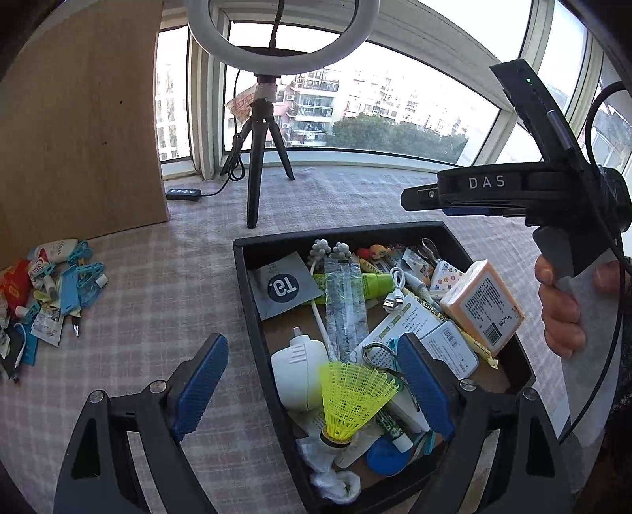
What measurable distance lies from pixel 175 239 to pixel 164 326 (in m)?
0.140

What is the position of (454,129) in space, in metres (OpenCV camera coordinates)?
(0.423, -0.412, 0.543)

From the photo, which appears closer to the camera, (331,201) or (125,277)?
(125,277)

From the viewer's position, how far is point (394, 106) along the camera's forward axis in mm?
464

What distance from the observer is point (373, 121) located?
0.491 m

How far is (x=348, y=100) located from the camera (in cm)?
43.5

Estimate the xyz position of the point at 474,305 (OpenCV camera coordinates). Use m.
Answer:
(0.196, 0.045, 0.245)

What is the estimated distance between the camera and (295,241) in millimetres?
298

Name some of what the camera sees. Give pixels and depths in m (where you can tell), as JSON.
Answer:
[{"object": "black tray", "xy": [249, 301], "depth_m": 0.231}, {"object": "black tripod", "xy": [257, 166], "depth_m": 0.322}, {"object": "wooden board", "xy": [79, 118]}, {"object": "power strip", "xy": [183, 194], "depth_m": 0.366}, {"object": "yellow shuttlecock", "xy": [351, 395], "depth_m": 0.164}]

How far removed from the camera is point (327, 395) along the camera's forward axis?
0.546 ft

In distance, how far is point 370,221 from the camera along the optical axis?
1.360 ft

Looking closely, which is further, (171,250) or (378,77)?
(378,77)

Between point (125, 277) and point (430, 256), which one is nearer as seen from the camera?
point (125, 277)

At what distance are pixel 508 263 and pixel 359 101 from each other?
1.678 ft

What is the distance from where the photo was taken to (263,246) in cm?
28.8

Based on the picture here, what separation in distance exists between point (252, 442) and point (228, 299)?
0.166 m

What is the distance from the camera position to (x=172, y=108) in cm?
33.4

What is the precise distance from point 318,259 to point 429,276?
0.560 feet
